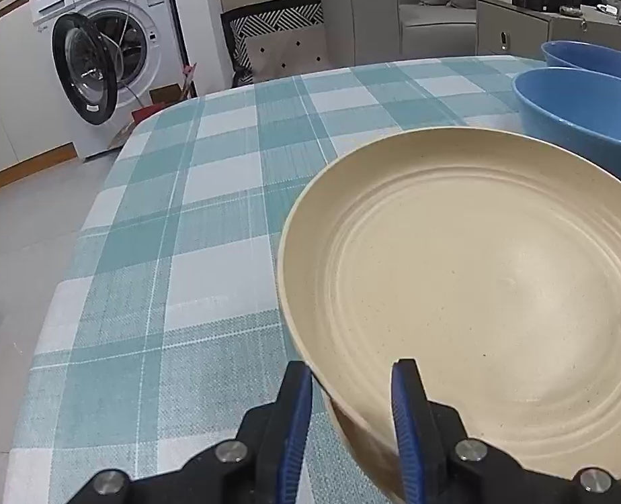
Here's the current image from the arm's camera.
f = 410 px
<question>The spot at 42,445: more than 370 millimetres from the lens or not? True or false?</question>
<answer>False.</answer>
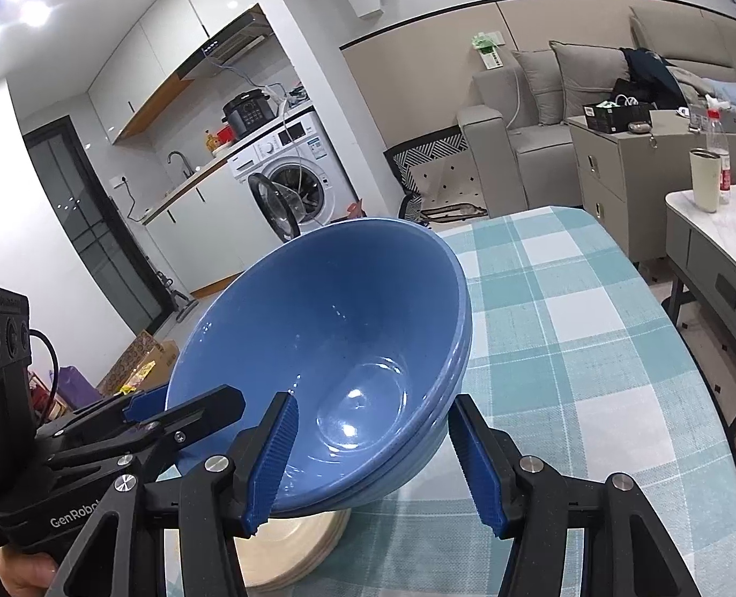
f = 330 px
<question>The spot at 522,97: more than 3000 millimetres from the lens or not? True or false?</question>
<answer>False.</answer>
